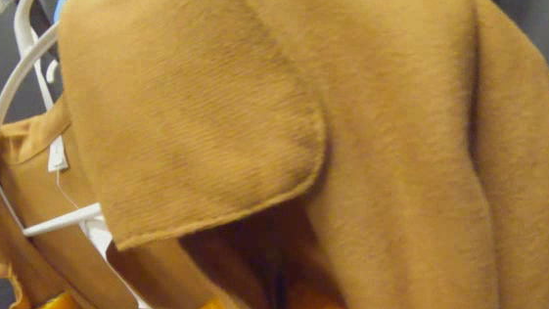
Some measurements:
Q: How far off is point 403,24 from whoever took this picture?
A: approx. 0.060 metres
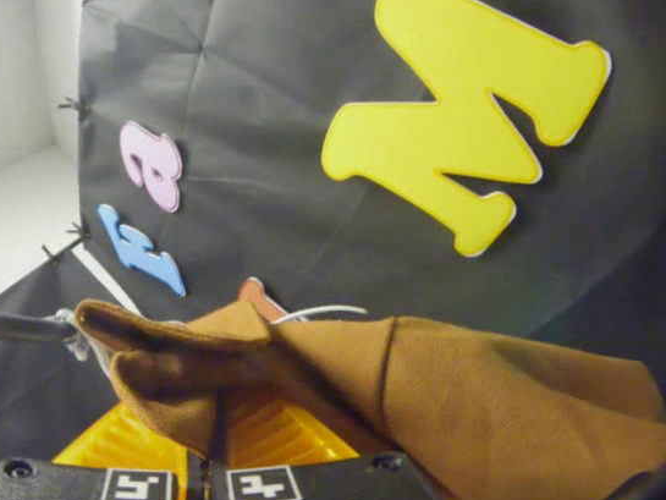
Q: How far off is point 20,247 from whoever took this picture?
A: approx. 1.525 metres
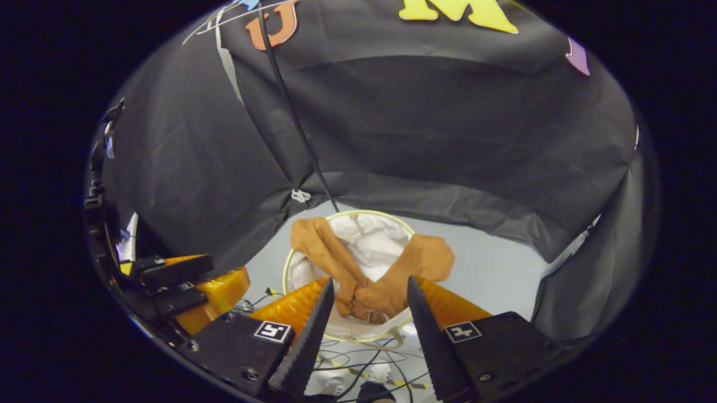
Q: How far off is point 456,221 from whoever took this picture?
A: approx. 0.835 metres
